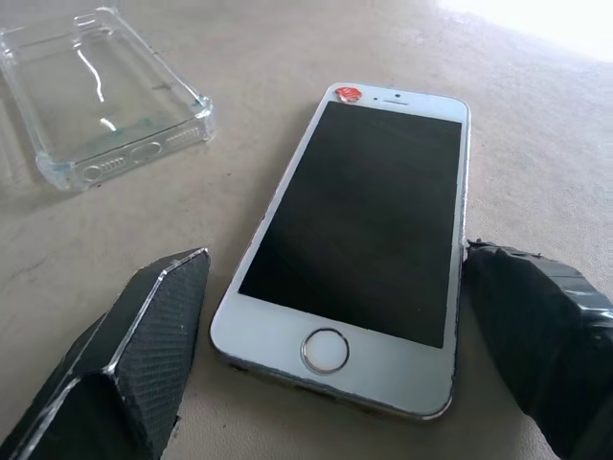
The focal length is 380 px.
> Is the distance from the camera to the spot at <269, 45> greater than the distance to the spot at <186, 280>? Yes or no?
Yes.
> Is the distance from the camera to the spot at <79, 208> greater than the distance to the spot at <328, 252>? Yes or no?
Yes.
> Is the distance from the camera to the spot at <306, 63> greater than the distance to the spot at <149, 137>? Yes or no?
Yes.
> Range to the spot at <62, 223>? Answer in inches. Digits only.
4.7
> Find the distance between the spot at <149, 137> and the spot at <186, 280>. Answer in inches. Digits only.
3.0
> Any idea how far the spot at <62, 223> is from the spot at <79, 208>? Answer in inches. Digits only.
0.3
